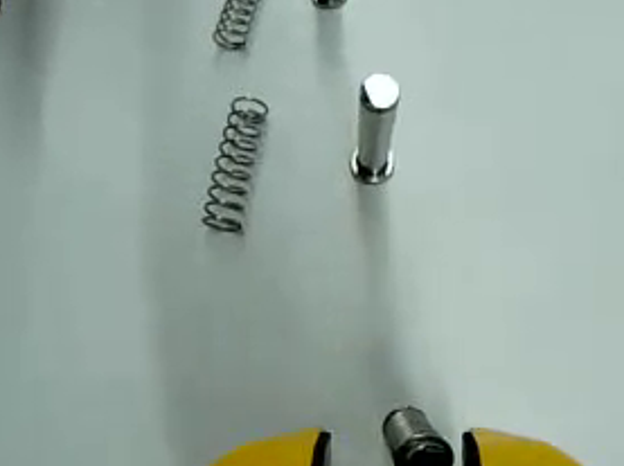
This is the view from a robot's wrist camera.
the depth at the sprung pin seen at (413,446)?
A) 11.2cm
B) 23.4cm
A
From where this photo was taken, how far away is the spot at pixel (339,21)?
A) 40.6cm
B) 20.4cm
B
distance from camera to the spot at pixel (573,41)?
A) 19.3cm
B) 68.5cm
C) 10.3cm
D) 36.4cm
A
